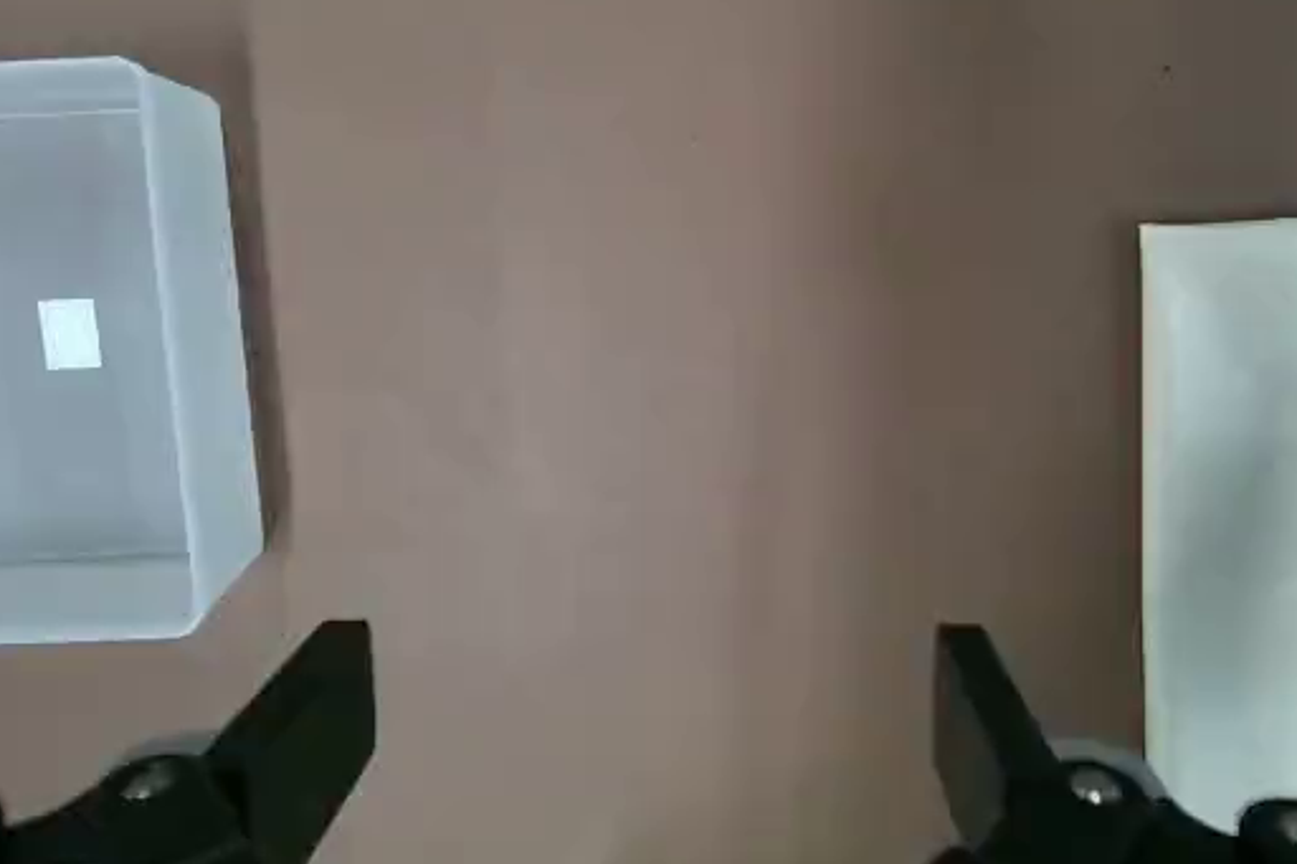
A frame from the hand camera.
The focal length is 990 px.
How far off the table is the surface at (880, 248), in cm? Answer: 0.0 cm.
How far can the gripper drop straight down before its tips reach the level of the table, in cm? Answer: 47.9 cm.
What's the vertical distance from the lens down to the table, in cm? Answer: 62.8 cm.
